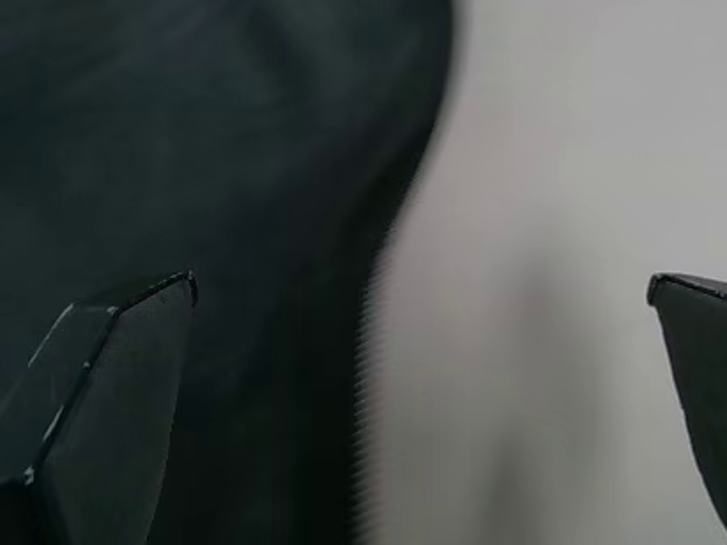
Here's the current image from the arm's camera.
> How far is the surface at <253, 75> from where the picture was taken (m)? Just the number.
0.166
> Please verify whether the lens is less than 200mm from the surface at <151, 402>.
yes
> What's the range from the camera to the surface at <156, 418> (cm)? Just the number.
8.5
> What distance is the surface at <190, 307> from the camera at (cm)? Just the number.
10.2
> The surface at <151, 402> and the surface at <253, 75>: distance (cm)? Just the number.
10.4
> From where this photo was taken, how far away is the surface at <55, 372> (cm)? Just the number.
6.7
